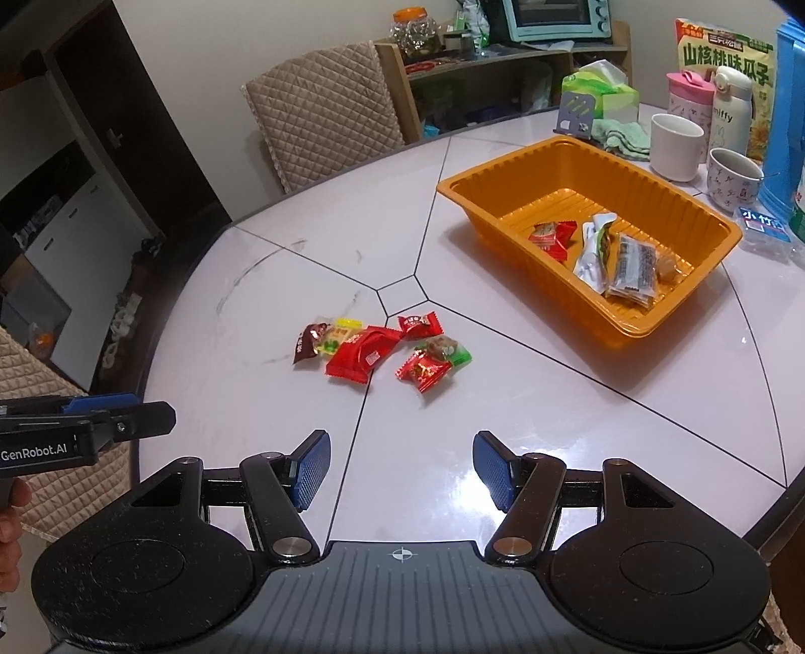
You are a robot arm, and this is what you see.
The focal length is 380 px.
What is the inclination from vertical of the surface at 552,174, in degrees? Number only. 16
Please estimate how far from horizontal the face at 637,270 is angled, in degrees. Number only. 4
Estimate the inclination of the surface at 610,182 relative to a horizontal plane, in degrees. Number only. 75
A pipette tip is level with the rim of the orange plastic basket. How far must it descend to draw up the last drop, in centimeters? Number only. 6.4
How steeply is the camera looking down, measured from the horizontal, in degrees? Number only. 48
